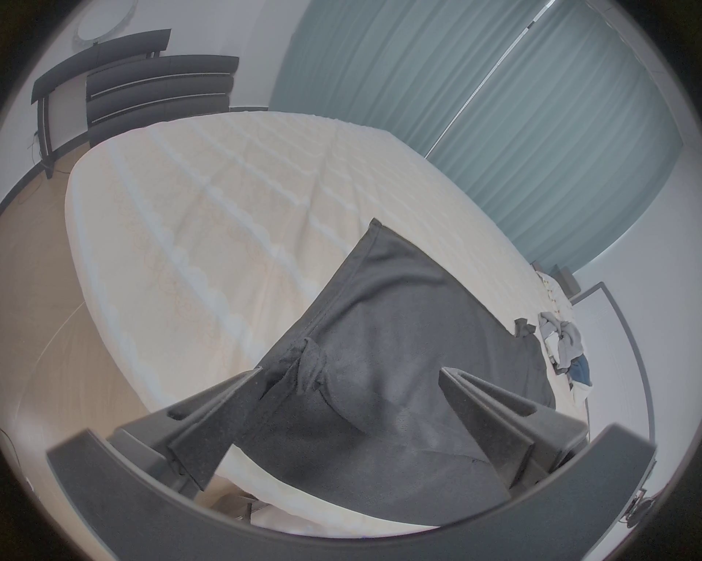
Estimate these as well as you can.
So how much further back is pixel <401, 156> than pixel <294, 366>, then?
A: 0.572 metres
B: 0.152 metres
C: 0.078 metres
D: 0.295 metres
A
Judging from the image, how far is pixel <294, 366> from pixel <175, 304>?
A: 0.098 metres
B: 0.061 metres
A
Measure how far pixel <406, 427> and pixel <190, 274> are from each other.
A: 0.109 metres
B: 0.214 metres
B
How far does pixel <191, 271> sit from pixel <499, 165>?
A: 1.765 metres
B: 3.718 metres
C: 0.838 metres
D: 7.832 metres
A
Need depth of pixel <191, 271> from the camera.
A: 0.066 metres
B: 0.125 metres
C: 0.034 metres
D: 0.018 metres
B
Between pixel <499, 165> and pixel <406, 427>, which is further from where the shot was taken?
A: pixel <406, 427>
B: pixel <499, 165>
B
